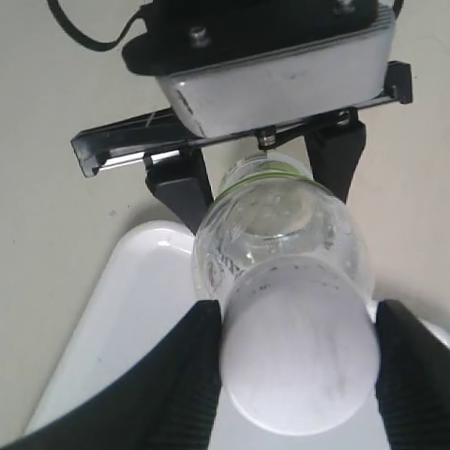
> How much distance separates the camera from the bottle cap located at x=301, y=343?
0.096 m.
